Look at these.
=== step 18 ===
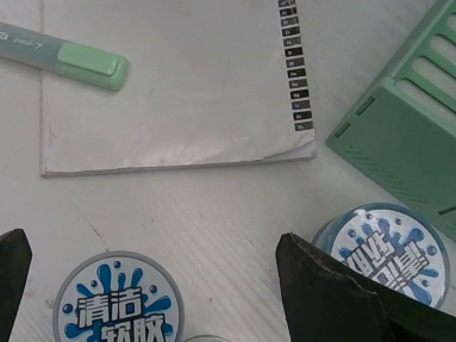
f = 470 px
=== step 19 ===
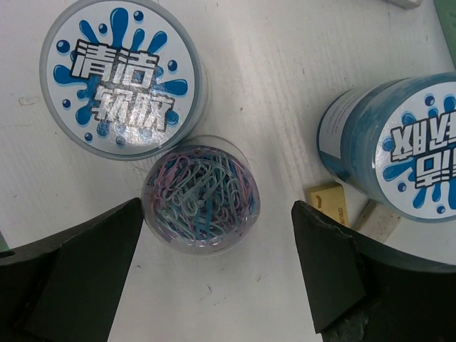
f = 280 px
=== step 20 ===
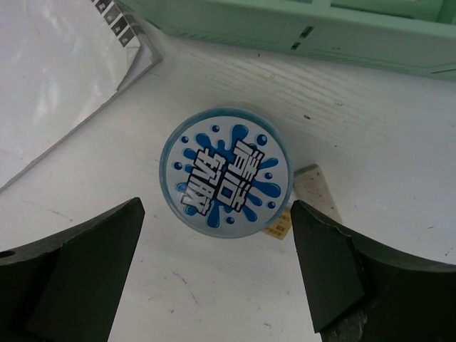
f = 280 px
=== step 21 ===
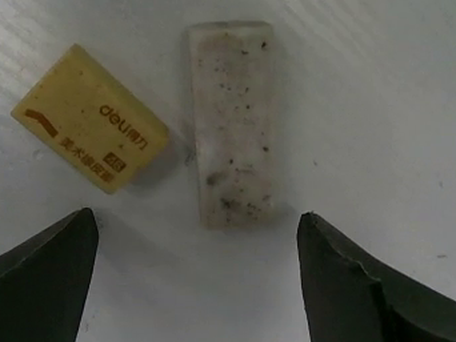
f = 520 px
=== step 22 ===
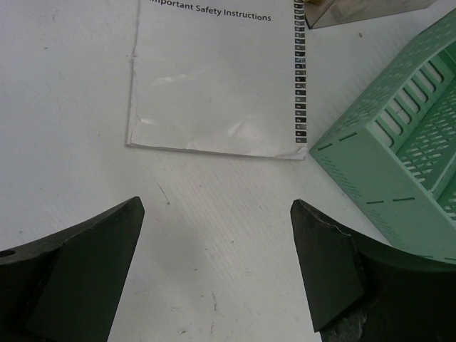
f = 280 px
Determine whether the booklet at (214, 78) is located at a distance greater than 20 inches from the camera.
no
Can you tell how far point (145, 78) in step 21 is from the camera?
The camera is 5.3 inches from point (145, 78) in step 21.
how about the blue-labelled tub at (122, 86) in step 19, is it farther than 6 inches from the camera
no
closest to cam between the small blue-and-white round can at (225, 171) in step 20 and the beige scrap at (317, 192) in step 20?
It looks like the small blue-and-white round can is nearer.
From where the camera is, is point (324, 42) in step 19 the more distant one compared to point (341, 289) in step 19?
yes
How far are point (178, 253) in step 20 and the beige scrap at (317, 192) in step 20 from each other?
Around 4.7 inches.
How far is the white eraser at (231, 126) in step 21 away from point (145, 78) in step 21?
1.0 inches or so.
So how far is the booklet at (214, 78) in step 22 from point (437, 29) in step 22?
Roughly 10.8 inches in a straight line.
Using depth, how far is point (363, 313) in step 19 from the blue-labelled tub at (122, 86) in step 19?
~4.4 inches
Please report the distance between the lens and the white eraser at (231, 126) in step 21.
Somewhere near 5.1 inches.
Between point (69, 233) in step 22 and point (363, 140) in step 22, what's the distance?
9.2 inches
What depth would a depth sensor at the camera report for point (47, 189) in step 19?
Looks like 7.5 inches.
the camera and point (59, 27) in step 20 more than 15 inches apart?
no
